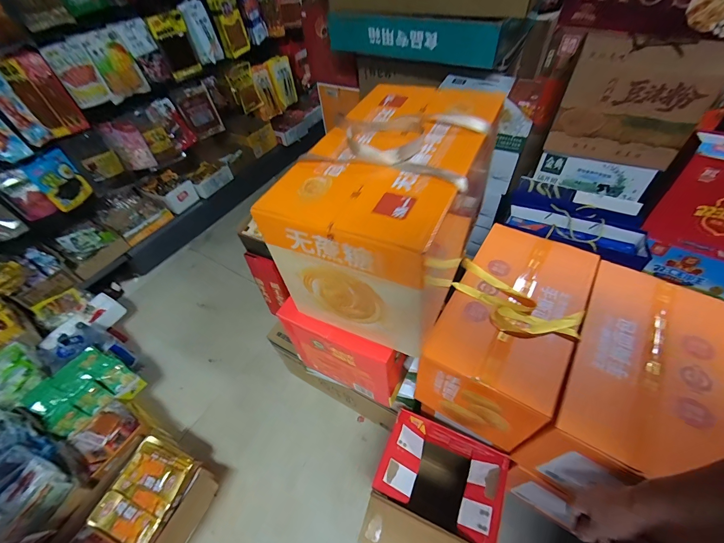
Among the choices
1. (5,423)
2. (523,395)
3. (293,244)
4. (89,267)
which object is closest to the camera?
(293,244)

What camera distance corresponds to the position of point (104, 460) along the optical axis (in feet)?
3.332

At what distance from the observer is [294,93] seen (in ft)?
8.433

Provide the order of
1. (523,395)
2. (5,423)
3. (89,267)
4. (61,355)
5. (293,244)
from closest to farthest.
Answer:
(293,244), (523,395), (5,423), (61,355), (89,267)

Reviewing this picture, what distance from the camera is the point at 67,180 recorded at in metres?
1.492

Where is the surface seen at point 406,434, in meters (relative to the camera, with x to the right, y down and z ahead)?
(0.113, 0.416, 0.839)

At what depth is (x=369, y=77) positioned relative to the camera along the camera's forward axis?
1.295 metres

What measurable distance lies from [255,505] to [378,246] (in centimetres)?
116.3

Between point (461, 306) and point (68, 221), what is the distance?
2.049 metres

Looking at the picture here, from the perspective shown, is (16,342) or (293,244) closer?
(293,244)

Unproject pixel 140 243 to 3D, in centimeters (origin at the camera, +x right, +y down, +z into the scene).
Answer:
(-122.5, -15.3, 181.6)

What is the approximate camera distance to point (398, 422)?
0.853m

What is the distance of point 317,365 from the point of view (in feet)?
2.432

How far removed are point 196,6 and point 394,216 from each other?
2105 millimetres

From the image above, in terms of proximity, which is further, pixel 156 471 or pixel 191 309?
pixel 191 309

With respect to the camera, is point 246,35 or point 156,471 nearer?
point 156,471

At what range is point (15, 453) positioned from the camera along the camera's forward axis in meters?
0.938

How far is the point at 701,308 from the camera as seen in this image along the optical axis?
63.0 cm

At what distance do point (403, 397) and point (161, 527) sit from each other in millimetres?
820

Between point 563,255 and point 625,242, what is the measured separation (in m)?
0.344

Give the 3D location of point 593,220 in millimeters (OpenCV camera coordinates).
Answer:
(673, -148, 953)

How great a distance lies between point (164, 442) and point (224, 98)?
1.992 metres

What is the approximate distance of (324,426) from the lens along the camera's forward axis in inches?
48.52
